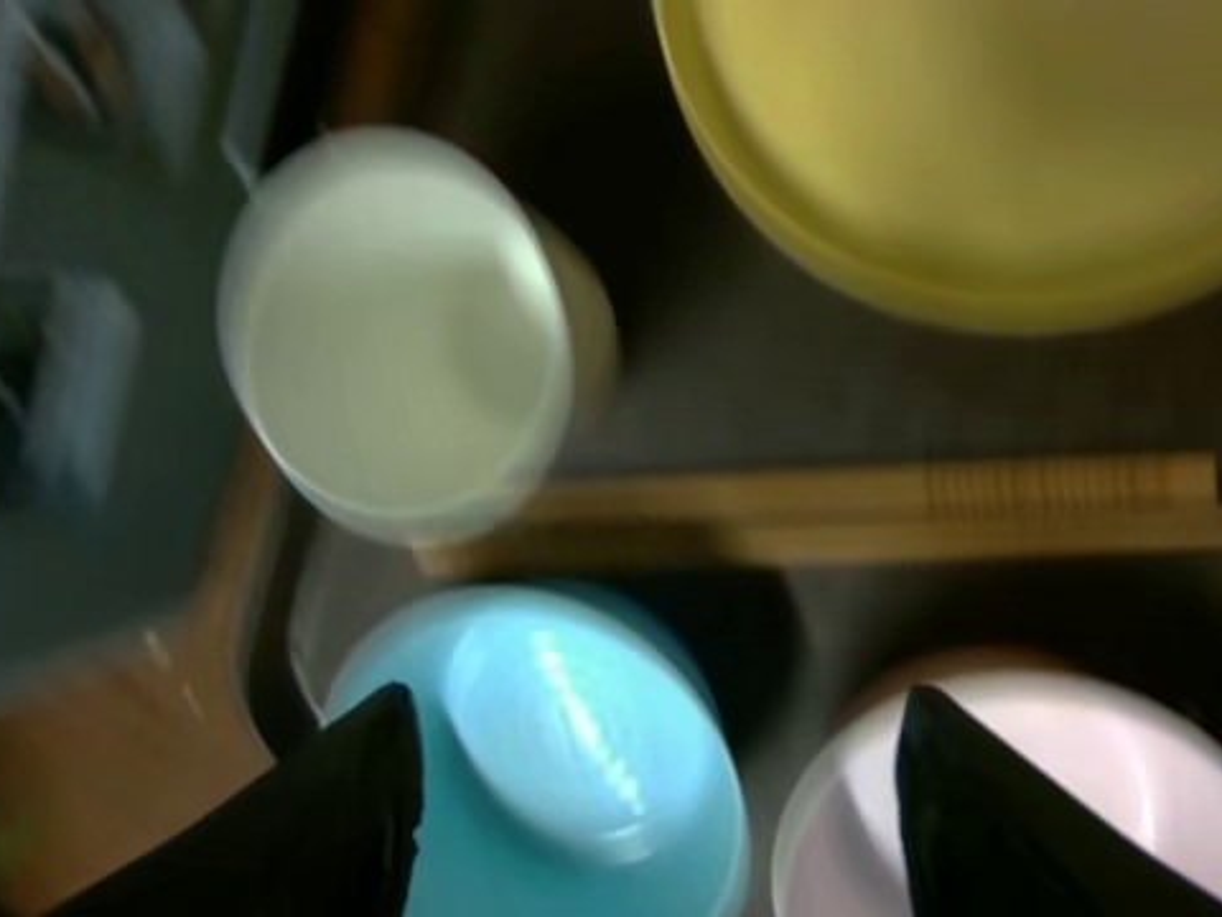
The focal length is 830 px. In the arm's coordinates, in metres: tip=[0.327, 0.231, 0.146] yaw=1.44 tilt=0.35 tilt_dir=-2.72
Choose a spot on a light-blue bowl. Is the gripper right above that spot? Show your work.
Light-blue bowl: pixel (507, 862)
Spot straight below the gripper: (750, 509)
Error right in the image ≈ -0.075 m
Error up in the image ≈ -0.120 m
Image right, in the arm's axes = (cos(yaw), sin(yaw)) = (cos(1.44), sin(1.44)) = (0.130, 0.991)
Image up, in the arm's axes = (-sin(yaw), cos(yaw)) = (-0.991, 0.130)
Move = error right × image right + error up × image up = -0.075 × (0.130, 0.991) + (-0.120) × (-0.991, 0.130) = (0.109, -0.090) m
Target = tip + move = (0.327, 0.231) + (0.109, -0.090) = (0.436, 0.141) m
Distance to move = √(0.109² + (-0.090)²) = 0.141 m
Lined up (within 0.02 m)? 0.141 ≥ 0.02, so no
